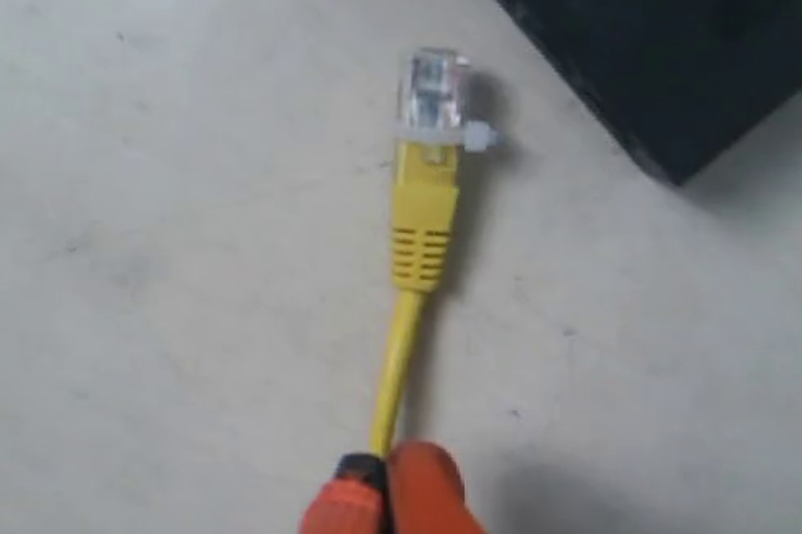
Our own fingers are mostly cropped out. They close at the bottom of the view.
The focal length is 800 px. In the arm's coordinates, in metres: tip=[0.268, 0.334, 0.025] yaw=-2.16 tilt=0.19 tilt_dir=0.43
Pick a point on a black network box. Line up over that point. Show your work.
Black network box: at (683, 39)
Spot straight below the gripper: (414, 430)
Error right in the image ≈ 0.037 m
Error up in the image ≈ 0.071 m
Image right, in the arm's axes = (cos(yaw), sin(yaw)) = (cos(-2.16), sin(-2.16)) = (-0.556, -0.831)
Image up, in the arm's axes = (-sin(yaw), cos(yaw)) = (0.831, -0.556)
Move = error right × image right + error up × image up = 0.037 × (-0.556, -0.831) + 0.071 × (0.831, -0.556) = (0.038, -0.070) m
New position = tip + move = (0.268, 0.334) + (0.038, -0.070) = (0.306, 0.264) m
Distance to move = √(0.038² + (-0.070)²) = 0.080 m
Lined up before the move (within 0.02 m)? 0.080 ≥ 0.02, so no
